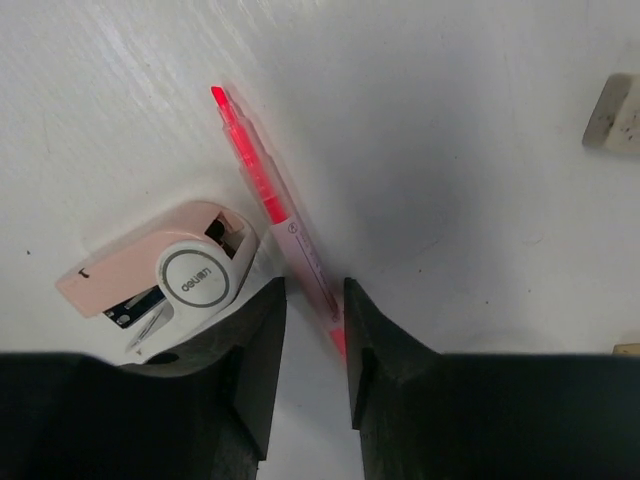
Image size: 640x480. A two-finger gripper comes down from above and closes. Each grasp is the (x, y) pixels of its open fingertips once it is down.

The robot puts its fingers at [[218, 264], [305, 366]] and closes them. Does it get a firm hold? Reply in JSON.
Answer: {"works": false, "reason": "finger_hits_object"}

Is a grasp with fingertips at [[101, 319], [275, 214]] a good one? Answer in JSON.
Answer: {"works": true}

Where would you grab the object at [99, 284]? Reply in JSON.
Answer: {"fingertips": [[117, 199], [221, 318]]}

